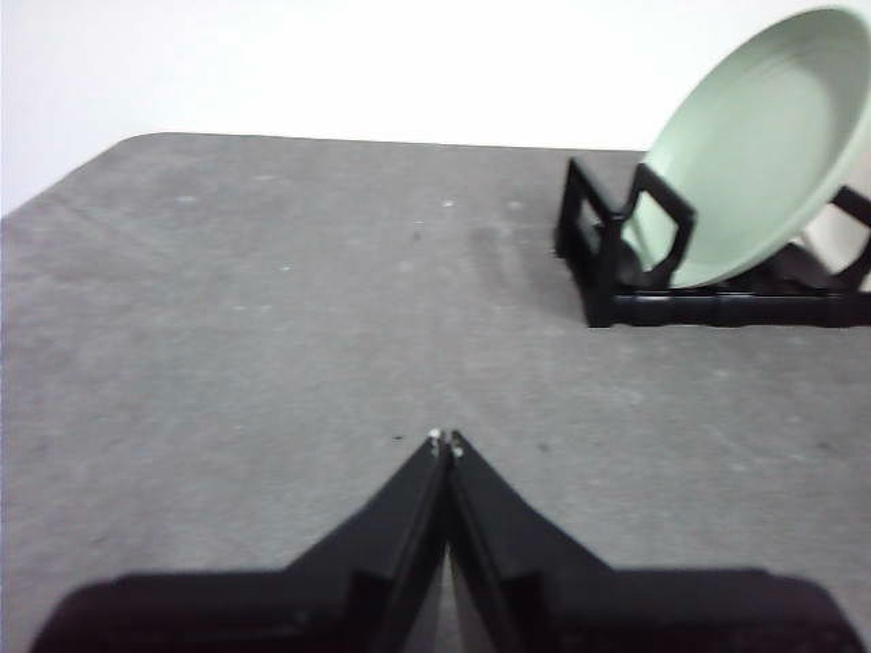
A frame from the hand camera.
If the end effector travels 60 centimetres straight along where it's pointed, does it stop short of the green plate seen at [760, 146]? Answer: No.
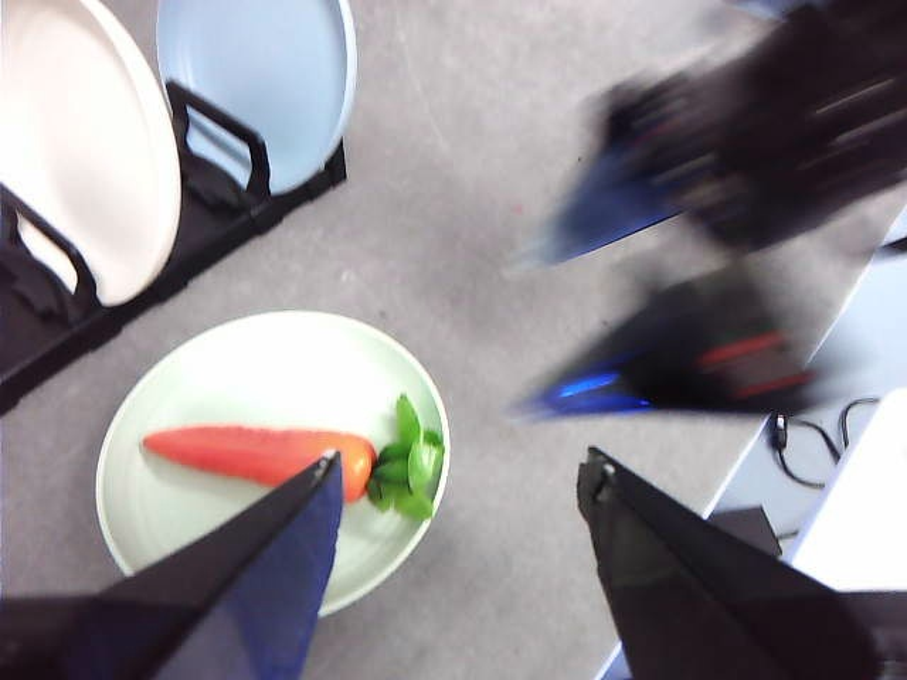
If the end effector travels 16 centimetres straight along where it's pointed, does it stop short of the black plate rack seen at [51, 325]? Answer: Yes.
